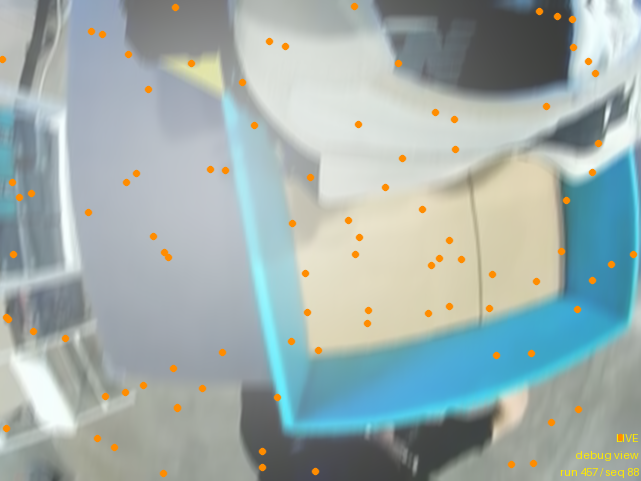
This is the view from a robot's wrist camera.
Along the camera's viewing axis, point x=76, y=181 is 14.0 in out.
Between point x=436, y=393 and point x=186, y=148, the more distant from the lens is point x=186, y=148.
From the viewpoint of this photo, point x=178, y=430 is 50.9 in away.
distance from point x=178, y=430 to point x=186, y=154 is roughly 60.3 in
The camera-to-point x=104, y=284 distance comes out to 14.7 in.
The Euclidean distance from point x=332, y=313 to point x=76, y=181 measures 15.8 in.
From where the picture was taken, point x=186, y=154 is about 13.6 in away.
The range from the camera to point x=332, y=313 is 13.9 in.
